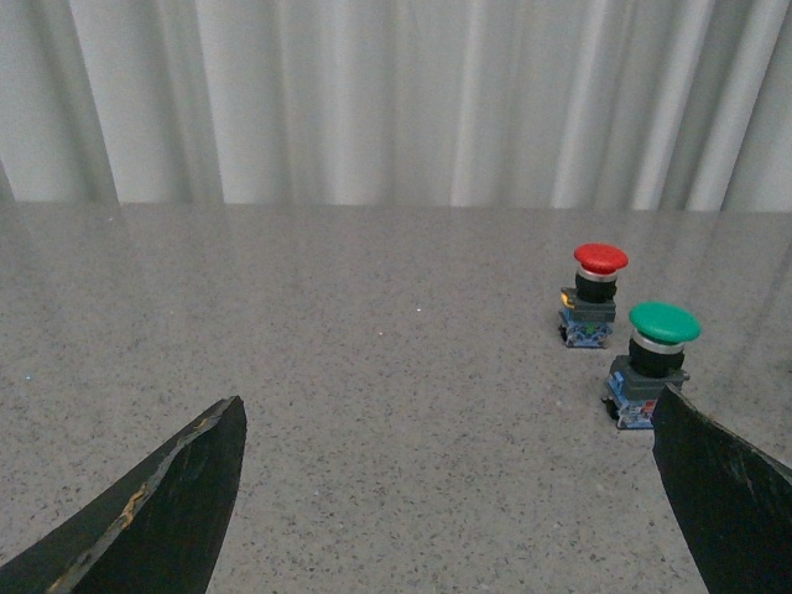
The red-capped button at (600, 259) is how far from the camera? 35.4 centimetres
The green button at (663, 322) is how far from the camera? 28.0 centimetres
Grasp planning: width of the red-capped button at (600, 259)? 3.5 centimetres
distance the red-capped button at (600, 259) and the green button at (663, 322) 8.5 centimetres
